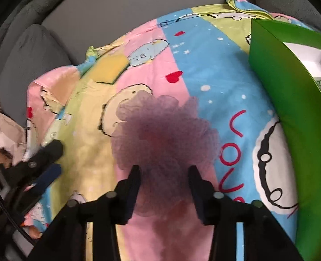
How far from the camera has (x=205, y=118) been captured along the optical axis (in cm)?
14.5

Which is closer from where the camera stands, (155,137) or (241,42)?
(155,137)

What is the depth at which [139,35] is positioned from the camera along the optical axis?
34.9 cm

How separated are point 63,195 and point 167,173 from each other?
0.722ft

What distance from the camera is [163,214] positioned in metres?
0.121

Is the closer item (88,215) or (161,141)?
(88,215)

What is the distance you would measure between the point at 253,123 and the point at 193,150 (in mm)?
71

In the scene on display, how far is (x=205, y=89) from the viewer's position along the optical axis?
0.531ft

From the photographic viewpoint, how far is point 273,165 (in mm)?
96

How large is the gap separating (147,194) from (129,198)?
0.056 meters

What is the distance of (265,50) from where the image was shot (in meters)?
0.092

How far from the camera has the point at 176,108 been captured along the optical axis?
6.34 inches

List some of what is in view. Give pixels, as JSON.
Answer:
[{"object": "green box", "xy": [286, 96]}]

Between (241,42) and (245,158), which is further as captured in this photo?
(241,42)

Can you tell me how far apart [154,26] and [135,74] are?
0.234 meters

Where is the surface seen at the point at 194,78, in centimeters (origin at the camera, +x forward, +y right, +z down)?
(17.7, 4.7, -7.3)

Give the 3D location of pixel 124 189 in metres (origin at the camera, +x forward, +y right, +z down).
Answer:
(0.085, -0.025, 0.041)

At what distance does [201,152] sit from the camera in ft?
0.425
